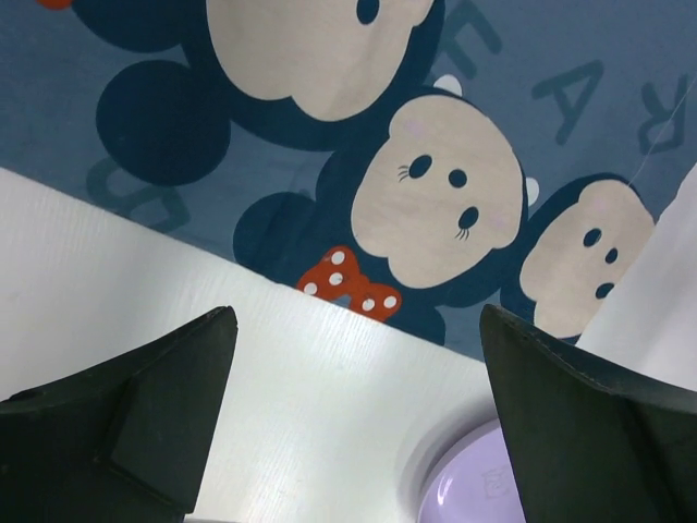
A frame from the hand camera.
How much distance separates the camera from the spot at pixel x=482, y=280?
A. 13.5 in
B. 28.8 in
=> A.
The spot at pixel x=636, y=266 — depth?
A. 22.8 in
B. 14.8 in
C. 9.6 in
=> B.
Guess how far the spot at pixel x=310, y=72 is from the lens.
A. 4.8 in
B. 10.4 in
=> B.
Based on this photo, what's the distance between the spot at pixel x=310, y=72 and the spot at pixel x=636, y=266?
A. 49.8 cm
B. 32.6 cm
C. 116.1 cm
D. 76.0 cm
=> B.
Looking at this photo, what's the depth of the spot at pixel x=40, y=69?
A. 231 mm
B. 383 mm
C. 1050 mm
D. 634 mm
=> A.
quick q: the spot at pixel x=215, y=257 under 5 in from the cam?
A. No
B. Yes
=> A.
